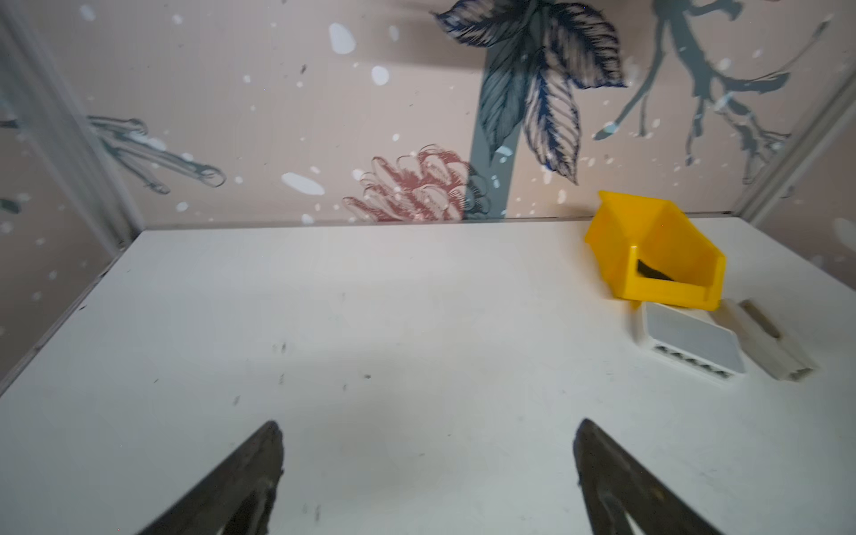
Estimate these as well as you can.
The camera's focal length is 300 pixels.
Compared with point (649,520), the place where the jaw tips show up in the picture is higher.
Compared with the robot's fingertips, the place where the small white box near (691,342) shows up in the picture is higher.
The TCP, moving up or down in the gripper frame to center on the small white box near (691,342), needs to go 0.15 m down.
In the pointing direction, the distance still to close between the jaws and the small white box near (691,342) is 0.21 m.
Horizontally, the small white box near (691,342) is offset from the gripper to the right.
